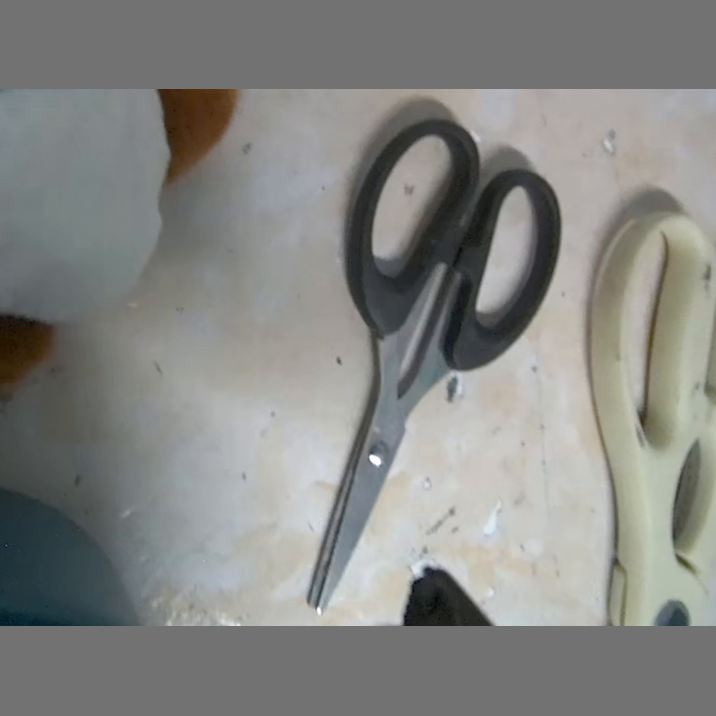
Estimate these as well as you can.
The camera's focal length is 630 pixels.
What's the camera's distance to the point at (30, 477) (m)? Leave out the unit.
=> 0.130
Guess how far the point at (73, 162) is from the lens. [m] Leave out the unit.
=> 0.089
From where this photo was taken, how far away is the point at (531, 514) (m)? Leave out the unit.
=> 0.203
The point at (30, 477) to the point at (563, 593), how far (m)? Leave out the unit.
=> 0.157
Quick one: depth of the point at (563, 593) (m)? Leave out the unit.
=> 0.214
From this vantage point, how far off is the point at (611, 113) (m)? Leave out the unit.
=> 0.192
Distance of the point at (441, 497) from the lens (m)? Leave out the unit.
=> 0.186
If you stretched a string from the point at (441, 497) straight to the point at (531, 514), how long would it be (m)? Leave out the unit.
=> 0.032
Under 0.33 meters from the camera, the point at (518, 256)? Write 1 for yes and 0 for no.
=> 1
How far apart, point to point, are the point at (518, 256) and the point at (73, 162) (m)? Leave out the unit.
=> 0.129
